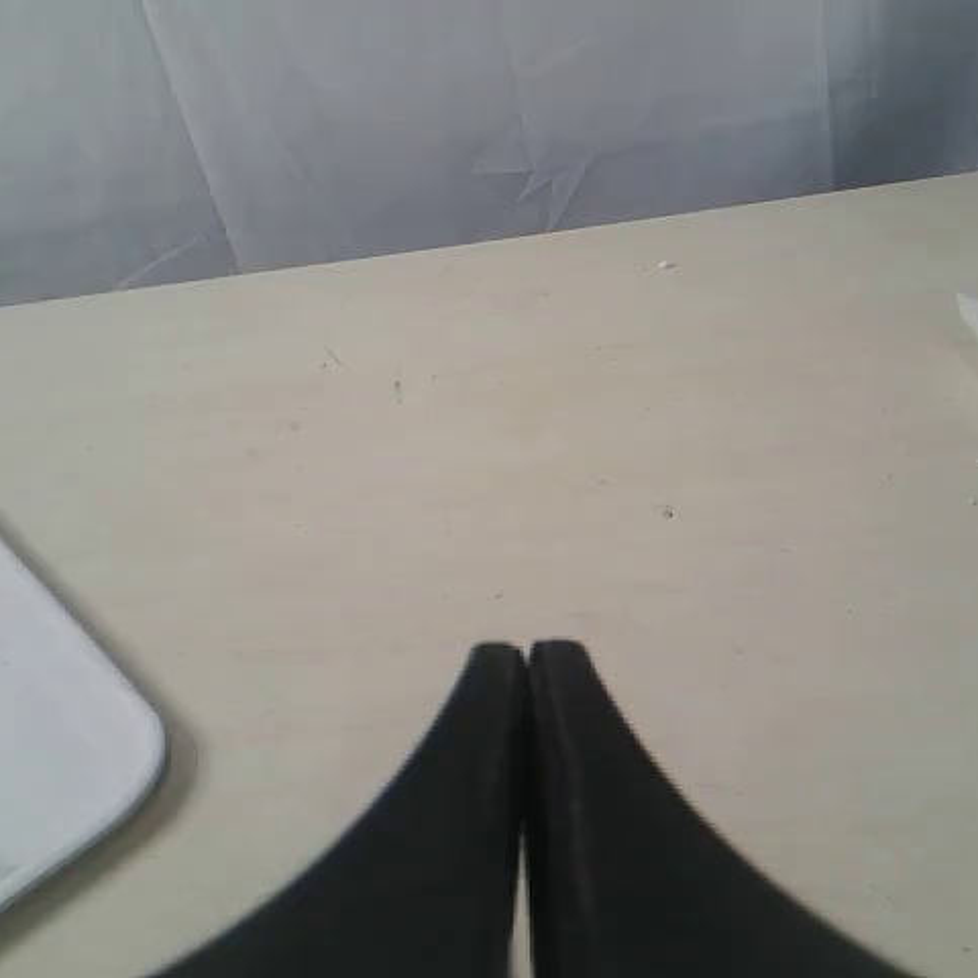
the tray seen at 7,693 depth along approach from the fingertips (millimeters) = 218
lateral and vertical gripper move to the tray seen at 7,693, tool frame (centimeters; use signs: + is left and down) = [19.0, 14.3]
